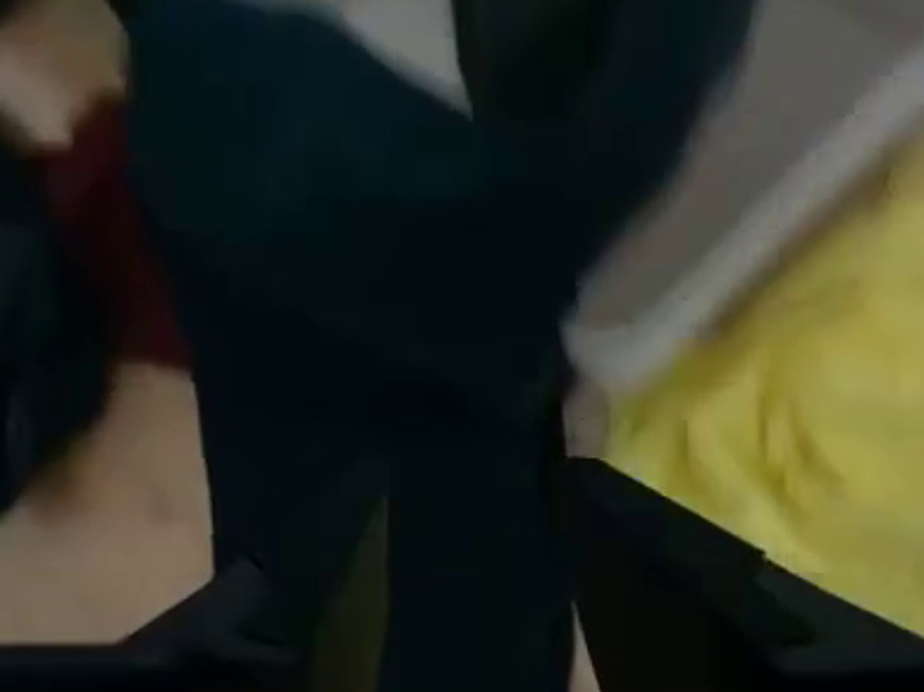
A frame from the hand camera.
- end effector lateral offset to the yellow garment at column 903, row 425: Right: 19.7 cm.
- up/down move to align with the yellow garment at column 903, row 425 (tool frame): Down: 8.3 cm.
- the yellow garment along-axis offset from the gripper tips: 19.5 cm.
